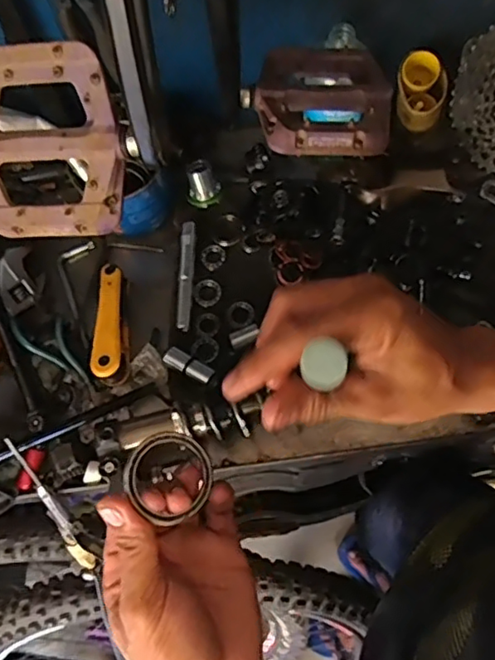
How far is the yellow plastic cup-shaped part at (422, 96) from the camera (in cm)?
67.5
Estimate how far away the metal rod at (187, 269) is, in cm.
65.5
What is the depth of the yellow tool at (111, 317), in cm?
61.7
